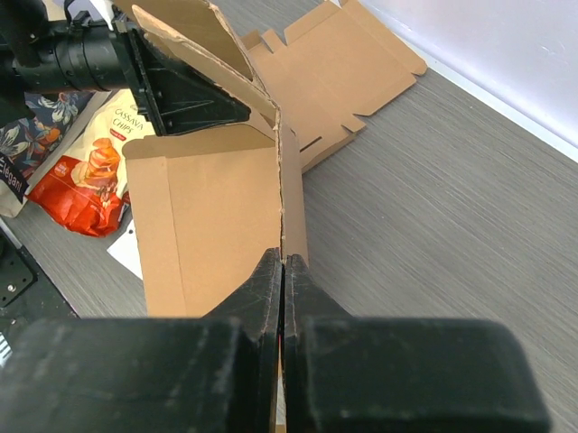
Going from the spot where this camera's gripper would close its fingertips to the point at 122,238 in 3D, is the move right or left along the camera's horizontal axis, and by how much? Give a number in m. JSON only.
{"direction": "left", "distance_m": 0.269}

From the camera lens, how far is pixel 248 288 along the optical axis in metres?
0.100

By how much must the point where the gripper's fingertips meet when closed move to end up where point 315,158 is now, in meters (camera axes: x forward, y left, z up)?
(0.432, -0.044, 0.113)

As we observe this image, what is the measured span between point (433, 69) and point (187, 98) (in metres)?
0.484

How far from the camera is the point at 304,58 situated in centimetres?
64.2

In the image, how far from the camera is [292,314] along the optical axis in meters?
0.082

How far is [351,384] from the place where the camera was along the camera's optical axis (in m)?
0.031

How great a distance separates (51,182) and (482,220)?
0.700 meters

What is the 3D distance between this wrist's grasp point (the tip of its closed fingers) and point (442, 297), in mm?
427

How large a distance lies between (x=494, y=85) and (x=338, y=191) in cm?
32.0

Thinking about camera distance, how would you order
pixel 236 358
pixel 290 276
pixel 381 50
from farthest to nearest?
pixel 381 50 → pixel 290 276 → pixel 236 358

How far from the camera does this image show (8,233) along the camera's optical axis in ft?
1.958

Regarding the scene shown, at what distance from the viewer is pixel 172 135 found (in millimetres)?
307

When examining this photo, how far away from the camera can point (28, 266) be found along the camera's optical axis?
1.874 feet

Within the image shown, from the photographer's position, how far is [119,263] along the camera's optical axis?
0.562 meters

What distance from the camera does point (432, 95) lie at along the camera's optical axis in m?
0.596

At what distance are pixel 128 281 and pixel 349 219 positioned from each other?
1.175ft

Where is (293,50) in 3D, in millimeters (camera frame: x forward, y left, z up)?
(649, -6, 307)

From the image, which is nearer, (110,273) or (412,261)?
(412,261)

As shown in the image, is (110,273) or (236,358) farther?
(110,273)

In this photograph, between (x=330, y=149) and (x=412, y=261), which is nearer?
(x=412, y=261)

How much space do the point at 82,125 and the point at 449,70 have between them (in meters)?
0.654

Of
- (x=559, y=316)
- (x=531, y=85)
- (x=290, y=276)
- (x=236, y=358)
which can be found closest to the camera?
(x=236, y=358)

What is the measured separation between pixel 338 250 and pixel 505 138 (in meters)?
0.325

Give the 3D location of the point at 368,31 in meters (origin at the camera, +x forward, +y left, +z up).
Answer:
(0.645, -0.144, 0.340)

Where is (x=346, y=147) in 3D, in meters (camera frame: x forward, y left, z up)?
(0.584, -0.092, 0.113)

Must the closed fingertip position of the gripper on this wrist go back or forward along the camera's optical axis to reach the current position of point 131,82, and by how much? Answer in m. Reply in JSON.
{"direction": "forward", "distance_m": 0.142}
